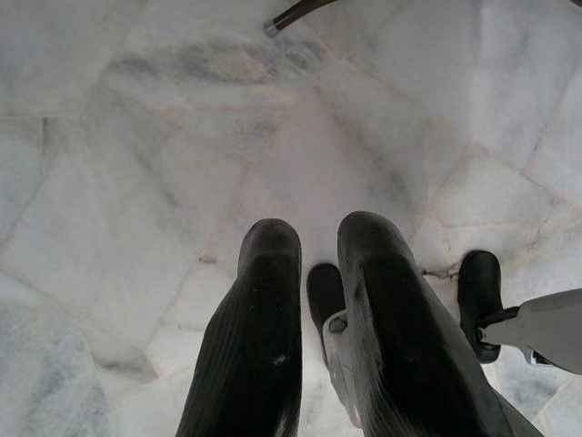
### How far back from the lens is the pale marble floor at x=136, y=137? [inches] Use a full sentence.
In camera coordinates, the pale marble floor at x=136, y=137 has a depth of 26.4 in.

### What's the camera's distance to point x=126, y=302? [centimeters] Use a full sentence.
The z-distance from the camera to point x=126, y=302 is 66.4 cm.

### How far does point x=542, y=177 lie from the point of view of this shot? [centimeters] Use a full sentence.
Seen from the camera, point x=542, y=177 lies at a depth of 66.7 cm.

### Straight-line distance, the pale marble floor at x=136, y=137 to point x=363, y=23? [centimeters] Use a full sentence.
The segment joining the pale marble floor at x=136, y=137 and point x=363, y=23 has a length of 45.7 cm.

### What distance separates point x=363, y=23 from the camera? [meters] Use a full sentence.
In camera coordinates, point x=363, y=23 has a depth of 0.670 m.

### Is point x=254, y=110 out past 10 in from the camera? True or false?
True.

